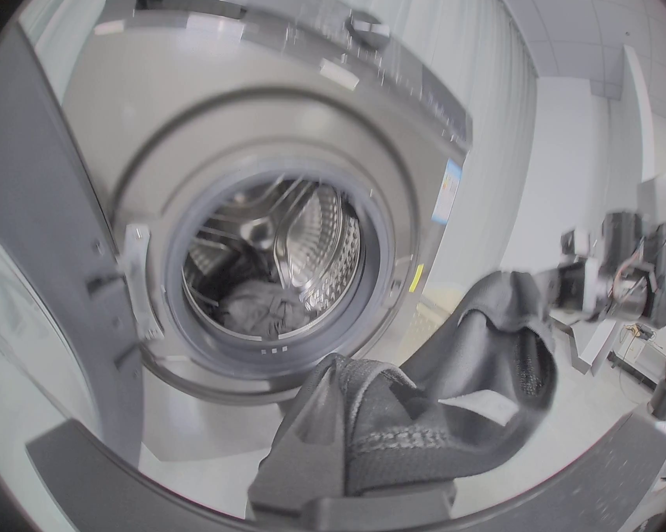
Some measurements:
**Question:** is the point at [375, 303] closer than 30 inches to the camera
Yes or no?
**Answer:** yes

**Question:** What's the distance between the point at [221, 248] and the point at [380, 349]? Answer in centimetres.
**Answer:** approx 45.9 centimetres

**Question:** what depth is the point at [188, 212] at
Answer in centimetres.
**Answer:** It's about 17.2 centimetres away.

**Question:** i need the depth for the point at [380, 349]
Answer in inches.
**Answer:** 17.5 inches, roughly.

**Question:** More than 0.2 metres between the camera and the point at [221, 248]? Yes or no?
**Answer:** yes

